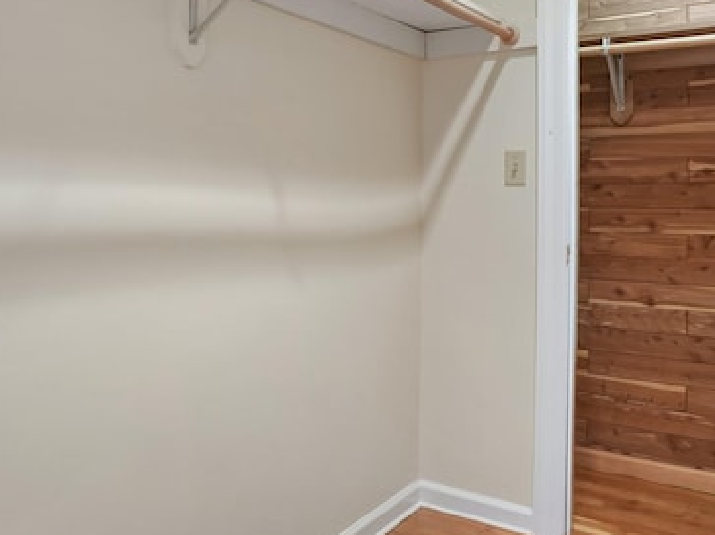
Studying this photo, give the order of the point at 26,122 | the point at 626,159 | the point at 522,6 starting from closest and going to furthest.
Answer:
the point at 26,122, the point at 522,6, the point at 626,159

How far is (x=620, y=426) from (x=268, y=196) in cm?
192

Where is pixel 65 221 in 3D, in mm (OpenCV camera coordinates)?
(-518, -80, 1209)

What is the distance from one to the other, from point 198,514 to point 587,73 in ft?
7.39

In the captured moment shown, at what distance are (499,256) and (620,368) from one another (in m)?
0.94

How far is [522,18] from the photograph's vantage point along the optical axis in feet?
7.25

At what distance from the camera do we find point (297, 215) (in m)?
1.83

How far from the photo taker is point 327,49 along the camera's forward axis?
191cm

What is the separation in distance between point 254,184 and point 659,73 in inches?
72.0

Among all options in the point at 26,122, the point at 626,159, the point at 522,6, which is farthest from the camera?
the point at 626,159

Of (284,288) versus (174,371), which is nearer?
(174,371)

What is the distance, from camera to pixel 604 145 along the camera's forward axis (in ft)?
9.44

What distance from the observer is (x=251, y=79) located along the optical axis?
1629 millimetres

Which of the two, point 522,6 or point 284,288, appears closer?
point 284,288

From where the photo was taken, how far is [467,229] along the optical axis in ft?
7.83

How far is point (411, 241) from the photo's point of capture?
2.40 meters

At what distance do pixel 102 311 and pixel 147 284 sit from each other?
118 millimetres

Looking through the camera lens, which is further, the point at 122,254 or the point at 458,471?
the point at 458,471

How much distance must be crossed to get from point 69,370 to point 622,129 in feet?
7.63

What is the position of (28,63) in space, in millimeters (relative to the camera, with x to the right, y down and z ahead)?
(-555, -343, 1117)

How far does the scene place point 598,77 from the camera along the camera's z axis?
9.41 ft

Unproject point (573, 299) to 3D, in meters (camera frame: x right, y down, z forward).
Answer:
(0.66, 0.09, 2.29)

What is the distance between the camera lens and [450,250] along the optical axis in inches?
95.3
